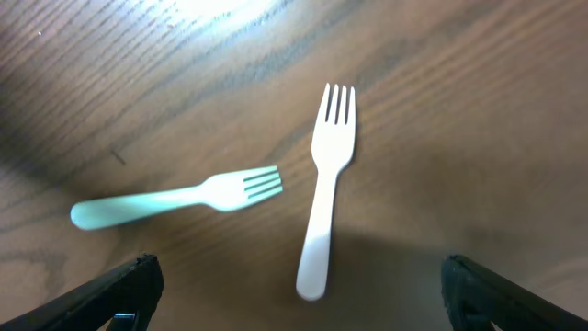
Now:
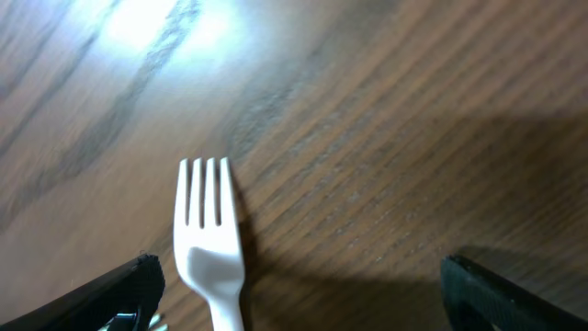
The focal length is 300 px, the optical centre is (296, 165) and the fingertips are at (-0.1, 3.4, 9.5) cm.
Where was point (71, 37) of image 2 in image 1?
out of view
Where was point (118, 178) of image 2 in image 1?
[281, 88]
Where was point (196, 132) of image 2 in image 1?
[339, 70]
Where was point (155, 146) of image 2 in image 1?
[311, 73]
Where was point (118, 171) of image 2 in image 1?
[282, 84]
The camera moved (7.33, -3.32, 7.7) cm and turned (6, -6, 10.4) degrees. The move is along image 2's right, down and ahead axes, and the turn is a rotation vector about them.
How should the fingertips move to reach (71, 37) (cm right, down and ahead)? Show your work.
Match in image 1: out of view, so can't triangulate
Depth ~ 10.6 cm
Right of the camera ~ -8.1 cm
Down from the camera ~ -4.6 cm
From the fingertips = (right, down, depth) - fingertips = (-8.1, -4.6, 10.6) - (-0.1, 3.4, 9.5) = (-8.0, -8.0, 1.1) cm
Between the fingers? no
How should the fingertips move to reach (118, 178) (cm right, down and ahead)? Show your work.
Match in image 1: (281, 88)
Lens distortion: small
Corrected for the turn = (281, 88) rotated by (-6, 6, -10.4) degrees = (302, 122)
Shift in x = 302 - 118 = 184 px
Pixels from centre = 302 - 296 = 6 px
Depth = (focal length * move right - pixels from centre * move ahead) / shift = (300 * 7.33 - 6 * 7.7) / 184 = (2199 - 46.2) / 184 = 2152.8 / 184 = 11.7 cm
Right of the camera = (x - centre x) * depth / focal length = (118 - 296) * 11.7 / 300 = -6.9 cm
Down from the camera = (y - centre y) * depth / focal length = (178 - 165) * 11.7 / 300 = 0.5 cm
From the fingertips = (right, down, depth) - fingertips = (-6.9, 0.5, 11.7) - (-0.1, 3.4, 9.5) = (-6.8, -2.9, 2.2) cm
Between the fingers? no
